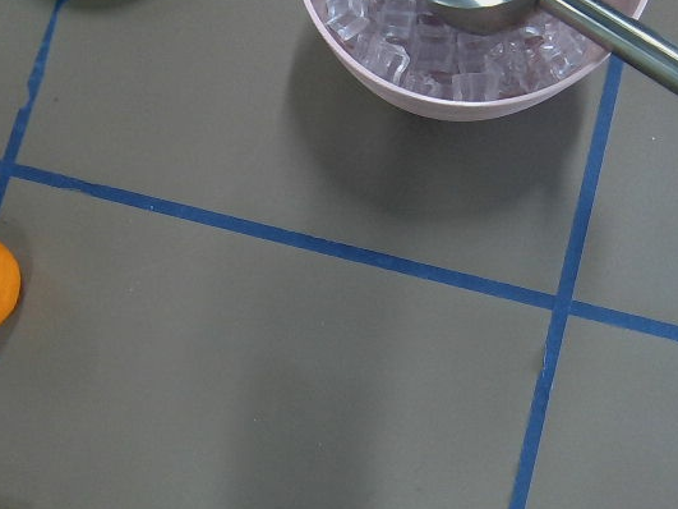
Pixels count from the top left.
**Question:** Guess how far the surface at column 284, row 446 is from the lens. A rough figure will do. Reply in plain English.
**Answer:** Looks like 39 cm.

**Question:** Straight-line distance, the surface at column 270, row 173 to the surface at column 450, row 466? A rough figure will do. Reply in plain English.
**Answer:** approx 23 cm

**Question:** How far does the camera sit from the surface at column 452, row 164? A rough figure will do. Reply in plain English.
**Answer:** 40 cm or so.

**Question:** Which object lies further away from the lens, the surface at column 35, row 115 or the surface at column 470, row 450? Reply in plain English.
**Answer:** The surface at column 35, row 115 is deeper.

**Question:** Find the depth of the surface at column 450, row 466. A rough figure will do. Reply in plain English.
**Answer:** 37 cm or so.

